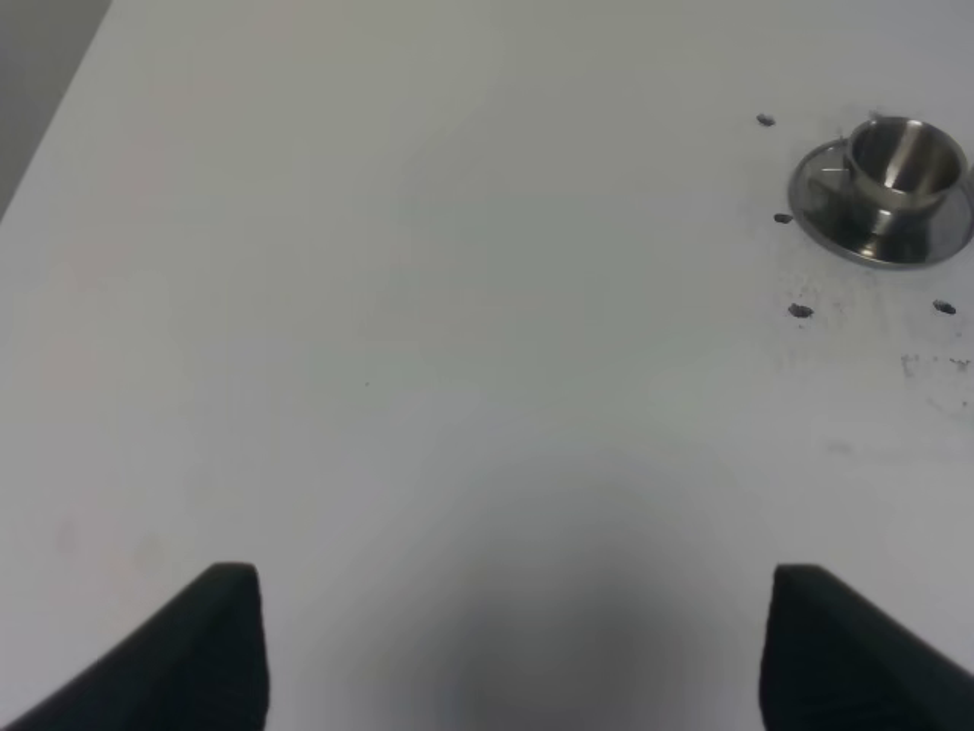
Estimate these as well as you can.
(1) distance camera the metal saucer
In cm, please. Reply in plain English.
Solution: Depth: 49.2 cm.
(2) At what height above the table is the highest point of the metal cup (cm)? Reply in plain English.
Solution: It reaches 4.0 cm.
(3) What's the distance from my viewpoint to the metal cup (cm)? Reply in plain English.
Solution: The metal cup sits about 48.3 cm away.
